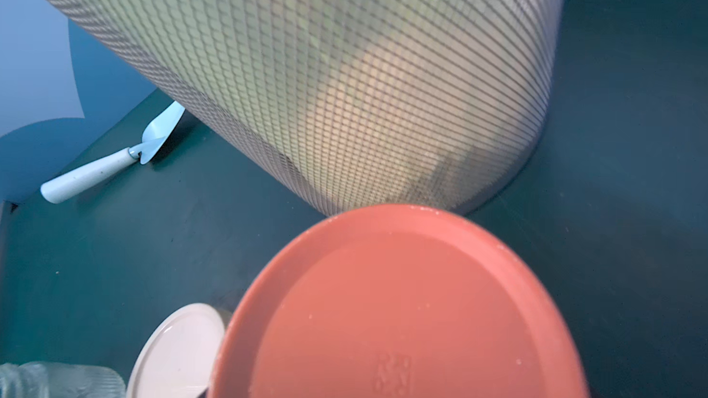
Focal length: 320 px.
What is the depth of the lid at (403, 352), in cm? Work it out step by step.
Real size ≈ 7.1 cm
Opposite edges: (219, 352), (576, 353)
Size in pixels = sqrt((576 - 219)^2 + (353 - 352)^2) = 357 px
Distance from the camera = focal length * real size / size in pixels = 320 * 7.1 / 357 = 6.4 cm
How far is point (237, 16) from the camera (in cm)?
8.8
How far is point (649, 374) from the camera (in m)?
0.14
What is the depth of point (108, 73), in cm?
47.5
